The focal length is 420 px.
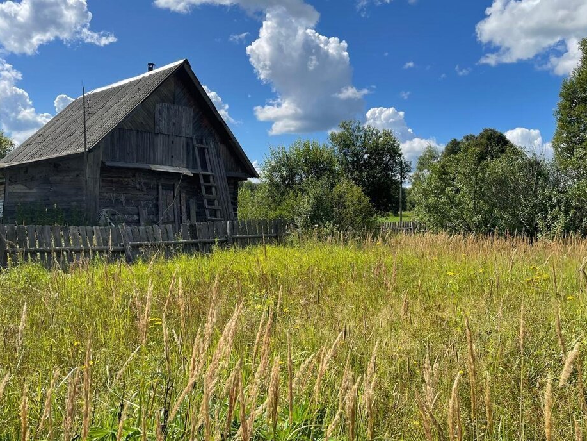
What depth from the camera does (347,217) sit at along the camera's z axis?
67.3 feet

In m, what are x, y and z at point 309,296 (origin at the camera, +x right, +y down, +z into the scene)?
(0.16, 0.74, 4.14)

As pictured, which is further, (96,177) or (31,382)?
(96,177)

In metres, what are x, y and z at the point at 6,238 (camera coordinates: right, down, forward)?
(-5.25, 0.33, 7.63)

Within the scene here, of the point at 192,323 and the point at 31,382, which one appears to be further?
the point at 192,323

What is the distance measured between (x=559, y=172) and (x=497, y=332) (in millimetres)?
14365

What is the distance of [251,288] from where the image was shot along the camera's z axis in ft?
16.3

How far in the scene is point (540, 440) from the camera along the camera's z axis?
2.08m

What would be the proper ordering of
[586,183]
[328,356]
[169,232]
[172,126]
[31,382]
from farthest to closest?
[172,126] > [586,183] > [169,232] > [31,382] > [328,356]

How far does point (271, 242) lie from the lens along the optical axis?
41.2 feet

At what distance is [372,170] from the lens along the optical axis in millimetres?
43130

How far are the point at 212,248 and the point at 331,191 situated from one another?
1185 centimetres

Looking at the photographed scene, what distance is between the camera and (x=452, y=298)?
4.59 metres

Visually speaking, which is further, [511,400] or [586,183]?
[586,183]

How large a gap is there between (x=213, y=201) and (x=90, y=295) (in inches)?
531

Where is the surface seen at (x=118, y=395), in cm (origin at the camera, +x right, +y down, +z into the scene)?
(-85, 85, 204)

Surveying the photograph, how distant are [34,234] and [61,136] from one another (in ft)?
32.4

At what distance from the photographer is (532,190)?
14809 mm

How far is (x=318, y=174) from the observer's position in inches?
1121

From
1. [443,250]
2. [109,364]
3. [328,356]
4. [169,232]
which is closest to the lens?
[328,356]

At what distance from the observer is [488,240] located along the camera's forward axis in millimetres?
8671

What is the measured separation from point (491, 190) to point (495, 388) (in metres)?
14.8

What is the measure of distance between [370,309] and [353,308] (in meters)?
0.23
